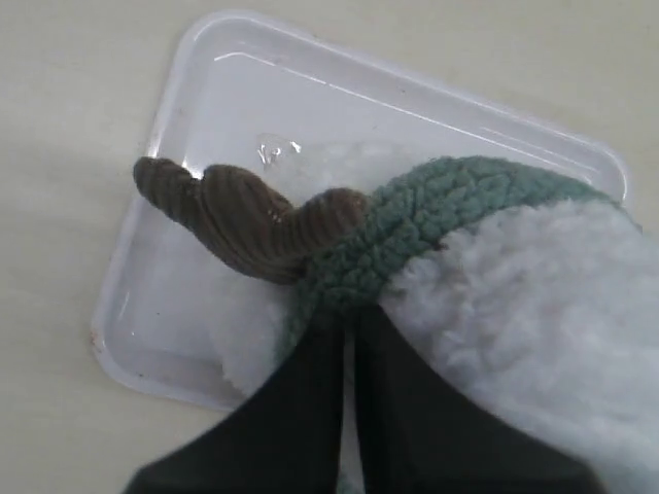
Q1. Can you tell if the spot at column 428, row 259 is closer to the camera than the spot at column 559, row 342? True or false?
A1. false

Q2. What's the depth of the spot at column 189, row 242 in this frame (inches)? A rough figure will do.
A2. 10

Q3. The spot at column 381, row 294 — depth (inches)? A rough figure will do.
A3. 5

Q4. What's the depth to the spot at column 490, row 304 (inches)? A rough figure will do.
A4. 4

Q5. Tell me the distance between the spot at column 381, row 294 and the spot at column 490, row 304. Answer in inches. A rough figure will do.
A5. 1

Q6. The spot at column 358, row 290: more than 10 inches from the lens or not? True or false?
A6. false

Q7. How far off is the spot at column 189, row 242 from the spot at column 543, row 353 (inches)? A rough figure will do.
A7. 8

Q8. Camera-to-spot at column 543, row 353 range (inches)? A rough figure will do.
A8. 4

